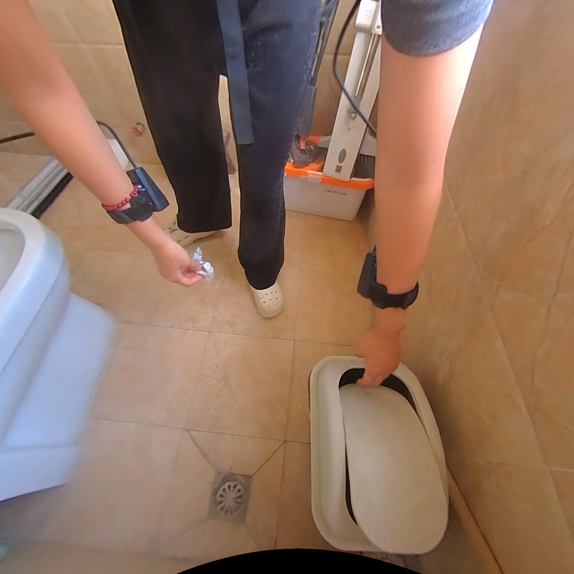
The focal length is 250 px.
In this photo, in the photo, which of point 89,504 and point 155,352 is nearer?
point 89,504

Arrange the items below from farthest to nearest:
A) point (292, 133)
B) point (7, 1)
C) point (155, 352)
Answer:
point (155, 352), point (292, 133), point (7, 1)

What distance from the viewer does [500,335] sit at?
35.8 centimetres

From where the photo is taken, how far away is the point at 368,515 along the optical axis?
0.33m

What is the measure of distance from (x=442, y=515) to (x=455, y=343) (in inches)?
10.20

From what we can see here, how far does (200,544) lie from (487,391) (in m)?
0.73

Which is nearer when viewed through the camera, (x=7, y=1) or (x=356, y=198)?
(x=7, y=1)

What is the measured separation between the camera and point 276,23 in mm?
361

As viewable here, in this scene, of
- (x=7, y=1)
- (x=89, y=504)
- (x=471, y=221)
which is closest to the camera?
(x=7, y=1)

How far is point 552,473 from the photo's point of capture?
0.885 feet

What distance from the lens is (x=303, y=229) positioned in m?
1.13

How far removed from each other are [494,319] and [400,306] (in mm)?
176

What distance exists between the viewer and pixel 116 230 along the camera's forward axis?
3.649ft

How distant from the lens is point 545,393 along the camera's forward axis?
0.939 ft

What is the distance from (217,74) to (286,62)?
0.23 metres

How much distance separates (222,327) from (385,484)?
66.1cm

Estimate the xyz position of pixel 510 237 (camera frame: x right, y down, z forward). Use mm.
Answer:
(319, -70, 352)

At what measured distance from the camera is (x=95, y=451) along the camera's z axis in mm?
686

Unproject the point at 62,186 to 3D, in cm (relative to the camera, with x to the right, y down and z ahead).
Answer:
(-107.6, -48.3, 118.2)

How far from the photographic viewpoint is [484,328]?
1.275 feet

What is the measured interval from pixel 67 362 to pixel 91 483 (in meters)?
0.32

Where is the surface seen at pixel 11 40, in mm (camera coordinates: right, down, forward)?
(-231, -206, 207)

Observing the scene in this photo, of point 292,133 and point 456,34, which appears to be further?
point 292,133
